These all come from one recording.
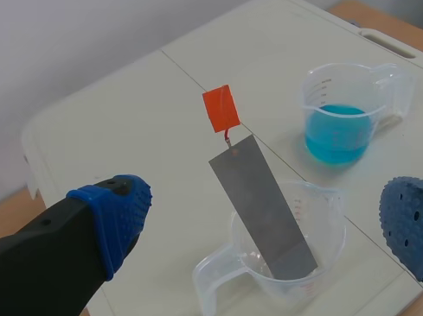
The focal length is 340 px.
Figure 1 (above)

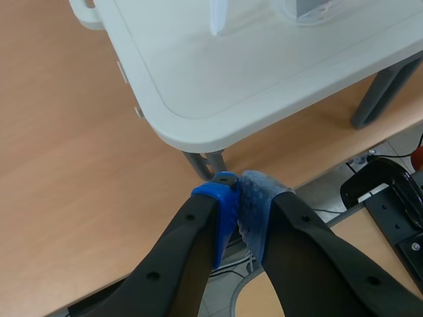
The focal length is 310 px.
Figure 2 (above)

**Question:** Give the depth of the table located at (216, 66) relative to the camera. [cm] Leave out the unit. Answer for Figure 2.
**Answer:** 29.2

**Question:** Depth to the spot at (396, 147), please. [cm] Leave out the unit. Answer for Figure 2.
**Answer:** 117.0

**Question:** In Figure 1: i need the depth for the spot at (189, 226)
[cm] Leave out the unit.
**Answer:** 38.1

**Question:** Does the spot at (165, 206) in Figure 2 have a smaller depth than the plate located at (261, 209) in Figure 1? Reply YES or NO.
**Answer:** NO

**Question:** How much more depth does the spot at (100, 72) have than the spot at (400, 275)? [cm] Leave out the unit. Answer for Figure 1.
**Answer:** 44.0

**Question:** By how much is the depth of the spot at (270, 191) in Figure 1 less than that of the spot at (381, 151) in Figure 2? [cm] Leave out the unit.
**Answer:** 88.2

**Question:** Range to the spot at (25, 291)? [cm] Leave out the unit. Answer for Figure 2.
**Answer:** 47.6

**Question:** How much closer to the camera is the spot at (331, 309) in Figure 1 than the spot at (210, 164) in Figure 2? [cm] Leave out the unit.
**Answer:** 7.5

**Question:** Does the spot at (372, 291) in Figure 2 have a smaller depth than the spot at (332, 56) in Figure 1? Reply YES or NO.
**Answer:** YES

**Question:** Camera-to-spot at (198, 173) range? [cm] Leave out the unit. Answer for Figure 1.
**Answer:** 42.4

